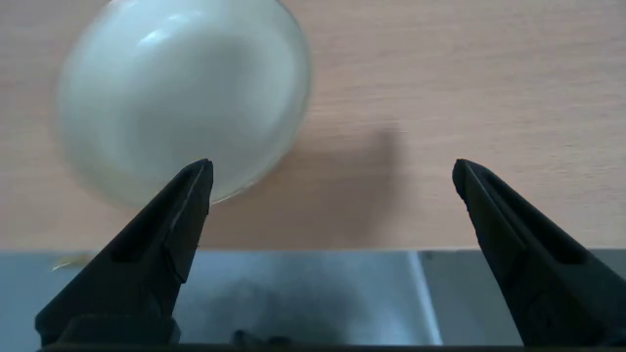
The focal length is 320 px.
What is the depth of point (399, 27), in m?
0.198
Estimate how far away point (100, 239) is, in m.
0.170
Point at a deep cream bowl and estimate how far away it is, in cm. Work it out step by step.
Location: (186, 82)
Opposite edges: (58, 103), (305, 103)
Span in the image = 305 - 58 = 247 px
Physical span: about 14.9 cm
Distance from the camera = focal length * physical span / span in the image = 320 * 14.9 / 247 = 19.3 cm
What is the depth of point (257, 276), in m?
0.888
